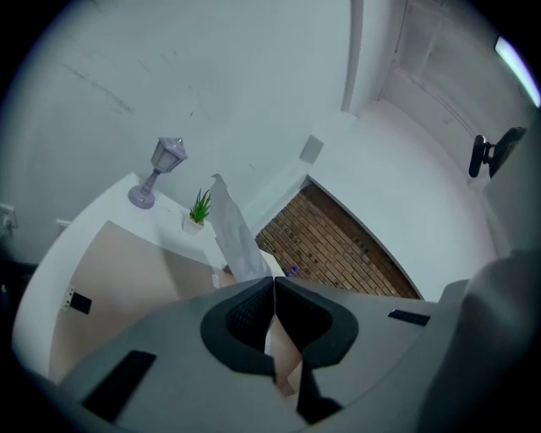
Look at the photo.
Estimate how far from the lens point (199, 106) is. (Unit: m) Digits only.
0.307

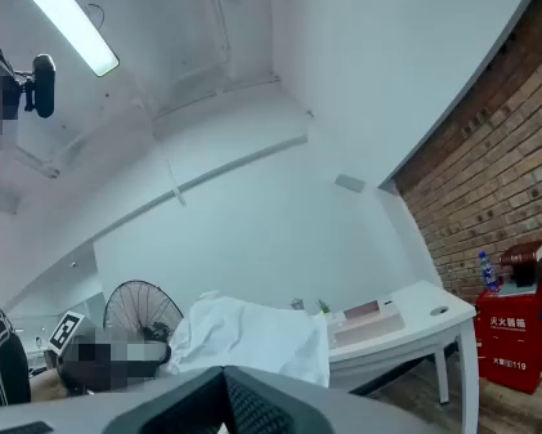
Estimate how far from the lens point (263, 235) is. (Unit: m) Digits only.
1.425

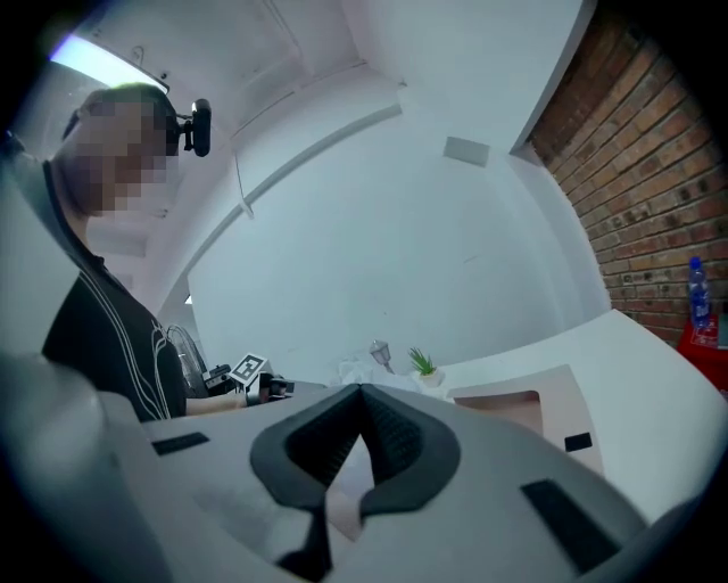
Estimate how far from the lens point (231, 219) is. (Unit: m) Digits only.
1.021

